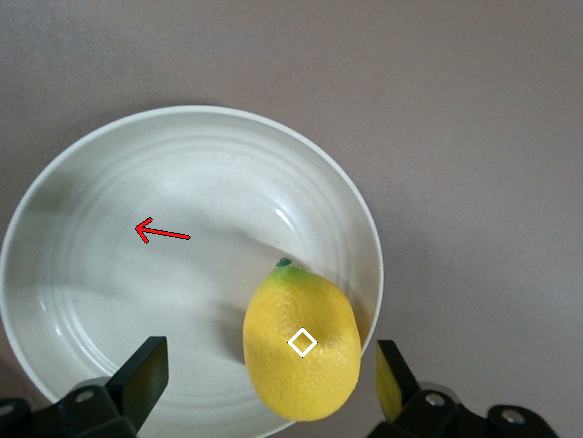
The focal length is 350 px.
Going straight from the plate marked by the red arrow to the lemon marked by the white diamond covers 4.1 inches.
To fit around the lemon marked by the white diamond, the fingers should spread 2.5 inches.
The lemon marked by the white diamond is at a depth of 6.4 inches.
